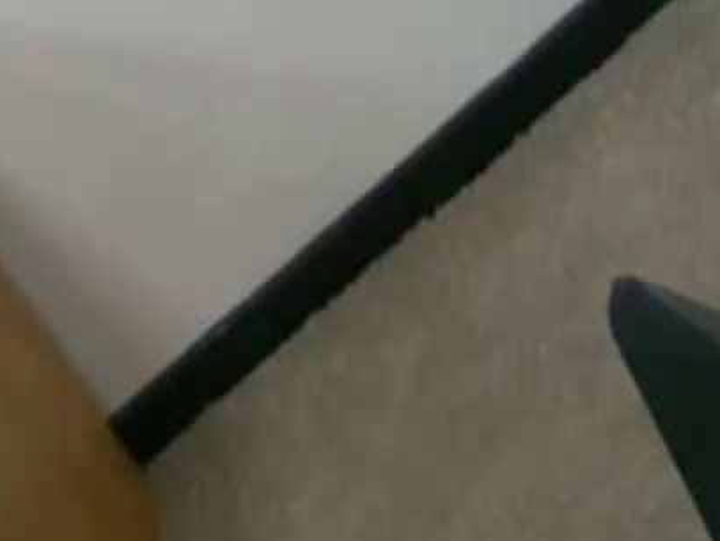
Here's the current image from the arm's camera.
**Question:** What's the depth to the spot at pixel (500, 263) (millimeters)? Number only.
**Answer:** 769

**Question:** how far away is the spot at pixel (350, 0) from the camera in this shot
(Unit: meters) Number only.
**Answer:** 0.726

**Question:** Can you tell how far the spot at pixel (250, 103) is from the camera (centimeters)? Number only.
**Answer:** 73.0

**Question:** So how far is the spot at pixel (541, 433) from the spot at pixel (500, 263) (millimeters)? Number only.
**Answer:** 142

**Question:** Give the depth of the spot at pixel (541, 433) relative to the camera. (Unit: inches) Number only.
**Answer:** 26.1

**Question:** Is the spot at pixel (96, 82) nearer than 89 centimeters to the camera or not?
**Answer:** yes

